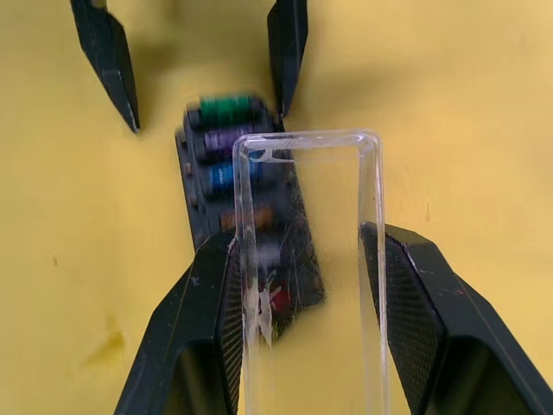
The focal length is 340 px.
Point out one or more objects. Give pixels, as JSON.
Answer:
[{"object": "clear cover", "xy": [308, 258]}]

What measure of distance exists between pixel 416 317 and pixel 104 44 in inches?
6.49

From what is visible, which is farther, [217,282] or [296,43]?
[296,43]

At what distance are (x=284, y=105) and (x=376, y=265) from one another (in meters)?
0.111

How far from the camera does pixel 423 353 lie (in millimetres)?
64

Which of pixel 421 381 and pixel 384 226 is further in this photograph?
pixel 384 226

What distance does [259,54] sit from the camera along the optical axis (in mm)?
186

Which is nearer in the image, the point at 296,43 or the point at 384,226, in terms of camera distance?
the point at 384,226

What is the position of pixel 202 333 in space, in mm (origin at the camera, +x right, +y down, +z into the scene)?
(-13, 23, 59)

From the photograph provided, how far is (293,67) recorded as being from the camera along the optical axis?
16.7 cm

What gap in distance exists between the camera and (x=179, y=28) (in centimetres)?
18.7

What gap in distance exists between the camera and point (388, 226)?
0.089 meters

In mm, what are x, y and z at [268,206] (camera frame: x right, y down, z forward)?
(-3, 1, 116)

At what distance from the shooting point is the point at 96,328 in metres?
0.151

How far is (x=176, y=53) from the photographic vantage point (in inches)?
7.24

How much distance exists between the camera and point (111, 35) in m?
0.151

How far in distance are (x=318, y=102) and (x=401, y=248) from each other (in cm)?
12.5
